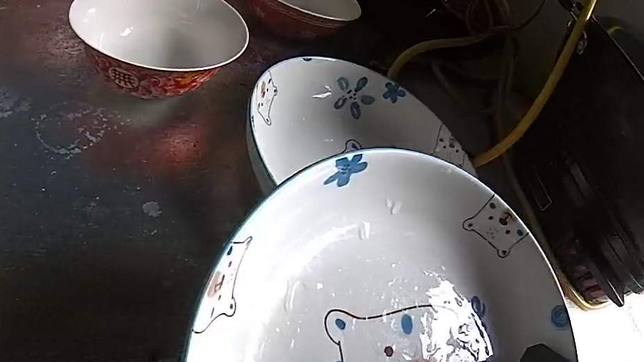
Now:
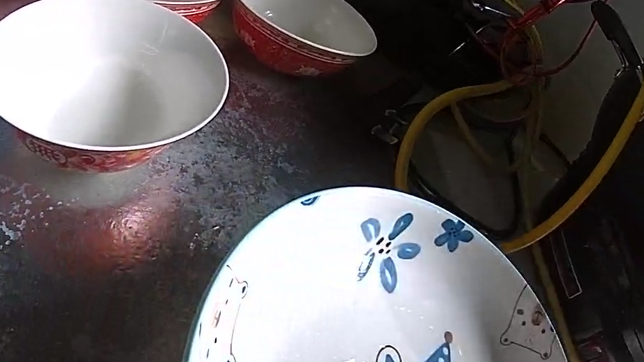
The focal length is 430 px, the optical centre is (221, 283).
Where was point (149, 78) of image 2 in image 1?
[187, 35]
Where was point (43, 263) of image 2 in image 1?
[119, 157]
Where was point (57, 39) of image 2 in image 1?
[120, 9]
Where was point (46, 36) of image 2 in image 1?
[112, 6]
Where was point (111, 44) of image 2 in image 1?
[159, 14]
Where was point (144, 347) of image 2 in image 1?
[196, 211]
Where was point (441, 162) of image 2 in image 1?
hidden
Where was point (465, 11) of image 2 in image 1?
out of view
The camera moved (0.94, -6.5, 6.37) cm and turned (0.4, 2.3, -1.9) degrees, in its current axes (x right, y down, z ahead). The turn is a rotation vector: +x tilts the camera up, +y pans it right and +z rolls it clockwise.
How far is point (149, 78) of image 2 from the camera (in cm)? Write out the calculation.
In image 1: (187, 35)
Lens distortion: too large to triangulate
Depth ≈ 20.5 cm
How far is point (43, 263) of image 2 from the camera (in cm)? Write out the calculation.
In image 1: (119, 157)
Lens distortion: too large to triangulate
Depth ≈ 17.2 cm
